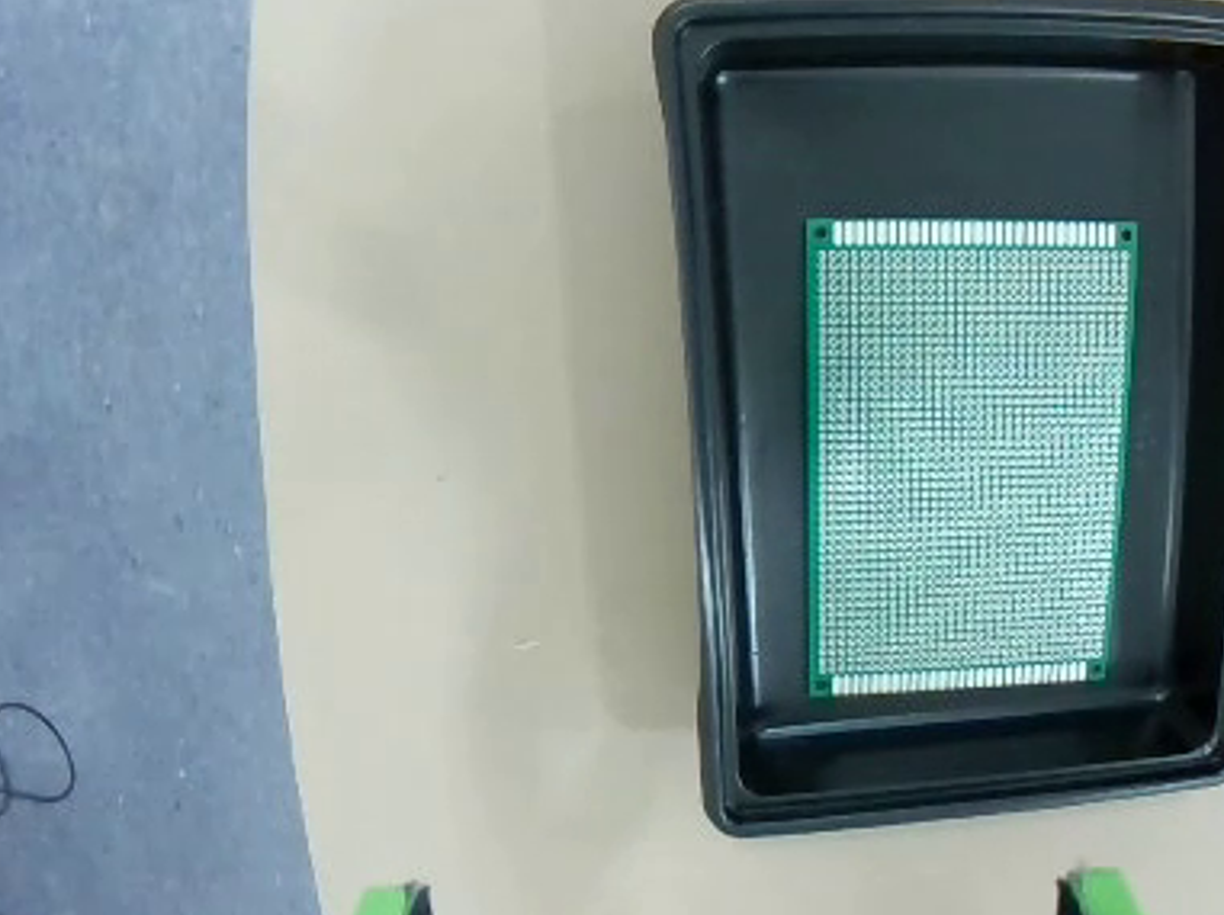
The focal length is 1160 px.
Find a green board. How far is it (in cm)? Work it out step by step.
Position in the image: (971, 341)
Opposite edges: (811, 457), (1126, 457)
Size in the image = 1126 - 811 = 315 px
Actual size ≈ 7.9 cm
Distance = focal length × actual size / size in the image = 1160 × 7.9 / 315 = 29.1 cm
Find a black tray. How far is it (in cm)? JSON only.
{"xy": [862, 101], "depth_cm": 24.4}
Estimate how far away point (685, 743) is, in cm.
29.8
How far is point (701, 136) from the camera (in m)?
0.22
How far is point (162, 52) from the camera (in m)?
0.99
